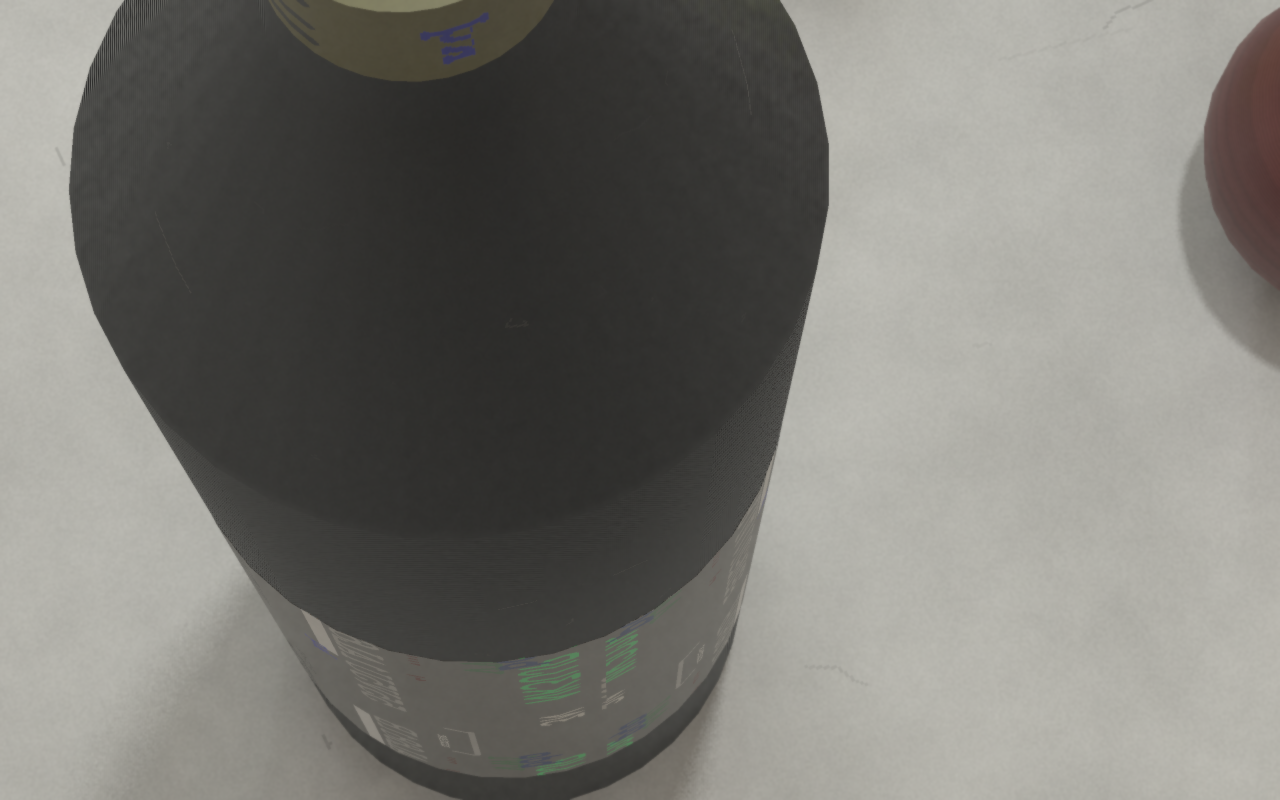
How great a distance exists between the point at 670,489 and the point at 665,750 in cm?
22.2

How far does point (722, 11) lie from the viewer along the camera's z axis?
0.303 meters

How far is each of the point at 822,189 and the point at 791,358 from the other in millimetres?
27

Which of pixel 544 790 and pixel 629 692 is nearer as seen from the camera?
pixel 629 692

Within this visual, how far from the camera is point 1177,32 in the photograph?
1.895 feet

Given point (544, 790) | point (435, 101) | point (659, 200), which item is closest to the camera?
point (435, 101)

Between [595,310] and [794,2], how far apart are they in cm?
30.0

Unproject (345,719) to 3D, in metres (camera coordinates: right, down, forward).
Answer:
(-0.054, 0.058, 0.507)

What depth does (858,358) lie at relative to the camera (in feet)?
1.830

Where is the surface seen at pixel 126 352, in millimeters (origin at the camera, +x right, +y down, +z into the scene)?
(-58, -5, 312)

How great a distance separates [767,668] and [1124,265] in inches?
4.37

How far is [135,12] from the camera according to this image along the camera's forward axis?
12.37 inches

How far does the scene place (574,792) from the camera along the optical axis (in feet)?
1.726

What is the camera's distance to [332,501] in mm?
307

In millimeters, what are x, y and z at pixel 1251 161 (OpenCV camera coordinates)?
(114, -45, 519)

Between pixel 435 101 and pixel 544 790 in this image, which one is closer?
pixel 435 101

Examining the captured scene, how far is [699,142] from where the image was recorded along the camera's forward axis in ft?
0.958

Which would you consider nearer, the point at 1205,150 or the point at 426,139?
the point at 426,139

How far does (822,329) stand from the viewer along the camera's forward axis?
55.9 centimetres

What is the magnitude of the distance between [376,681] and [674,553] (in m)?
0.076

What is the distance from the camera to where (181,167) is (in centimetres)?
29.0

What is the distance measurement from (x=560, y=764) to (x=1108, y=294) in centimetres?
15.8

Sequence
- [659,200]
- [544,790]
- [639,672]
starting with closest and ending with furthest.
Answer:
[659,200] → [639,672] → [544,790]
